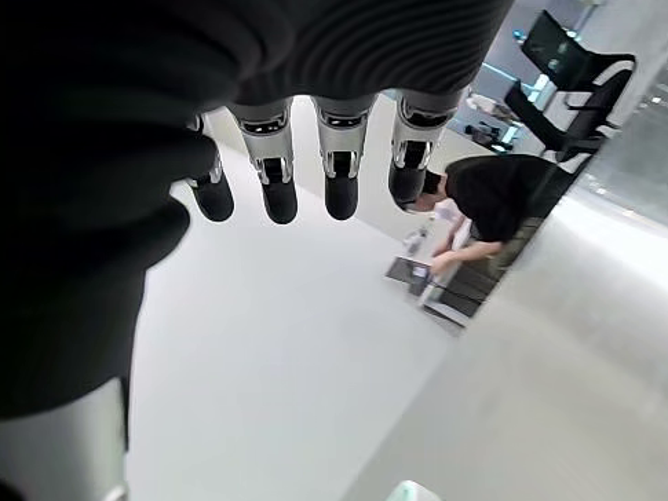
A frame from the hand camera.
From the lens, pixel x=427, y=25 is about 6.8 cm away.
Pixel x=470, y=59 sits 7.8 cm from the camera.
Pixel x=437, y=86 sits 8.5 cm from the camera.
